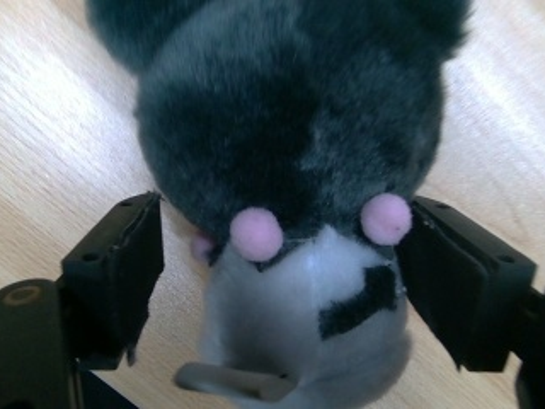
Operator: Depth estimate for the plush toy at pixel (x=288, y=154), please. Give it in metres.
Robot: ~0.062 metres
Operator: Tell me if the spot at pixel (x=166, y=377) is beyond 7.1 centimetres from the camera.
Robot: yes
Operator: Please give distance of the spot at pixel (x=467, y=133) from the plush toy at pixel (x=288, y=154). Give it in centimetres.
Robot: ~8.2 centimetres
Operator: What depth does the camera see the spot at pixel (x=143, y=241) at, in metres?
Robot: ~0.083 metres
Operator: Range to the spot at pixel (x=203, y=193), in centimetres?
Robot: ~6.7 centimetres
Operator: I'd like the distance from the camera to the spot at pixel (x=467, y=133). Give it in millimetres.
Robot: ~119 millimetres
